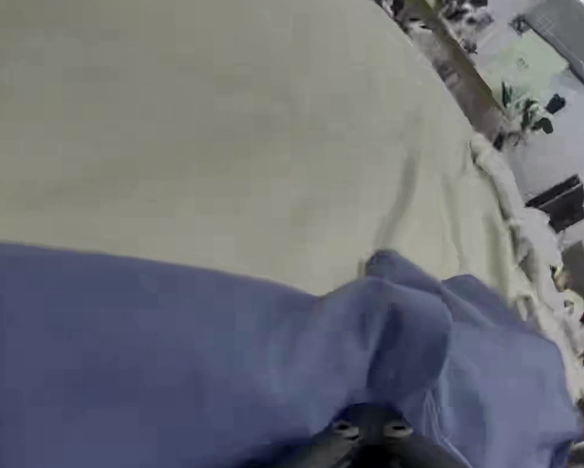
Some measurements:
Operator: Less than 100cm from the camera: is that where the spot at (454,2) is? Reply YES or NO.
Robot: NO
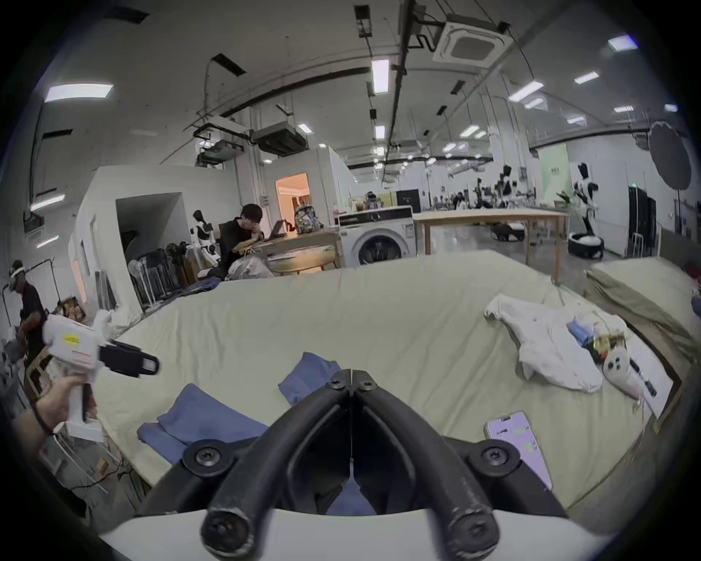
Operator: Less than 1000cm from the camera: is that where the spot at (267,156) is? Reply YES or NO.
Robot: YES
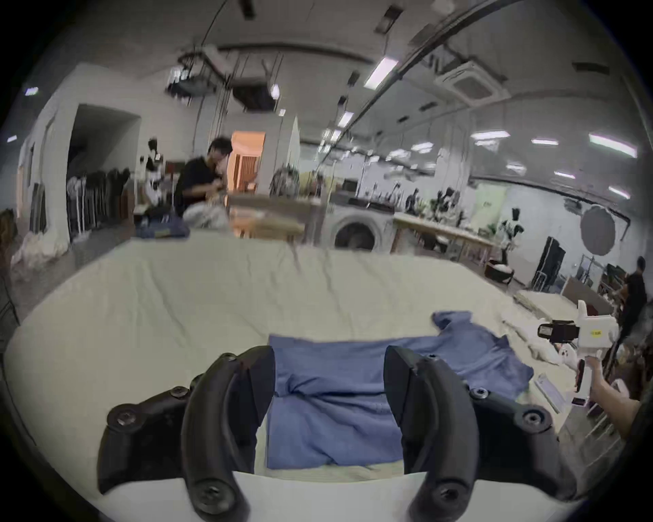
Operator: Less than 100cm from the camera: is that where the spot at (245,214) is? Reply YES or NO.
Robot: NO
